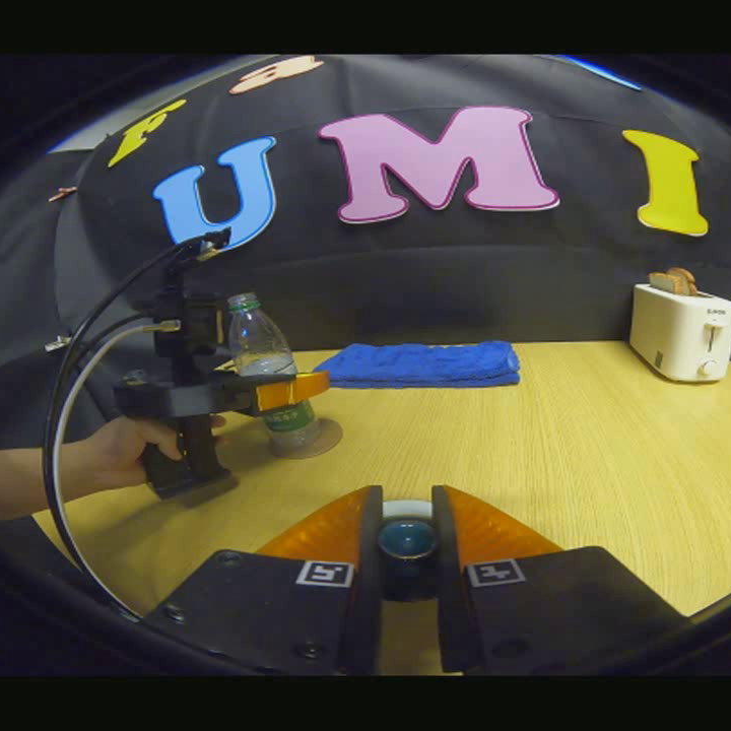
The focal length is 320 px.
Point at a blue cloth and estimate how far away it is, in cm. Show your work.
Location: (369, 367)
Edges: (316, 368), (518, 363)
Size in the image = √((518 − 316)² + (368 − 363)²) = 202 px
Actual size ≈ 36.8 cm
Distance from the camera = focal length × actual size / size in the image = 320 × 36.8 / 202 = 58.3 cm
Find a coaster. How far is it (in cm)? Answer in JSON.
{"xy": [328, 438], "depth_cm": 41.1}
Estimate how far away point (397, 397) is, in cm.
50.7
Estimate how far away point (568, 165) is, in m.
0.422
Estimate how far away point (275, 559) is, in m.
0.071
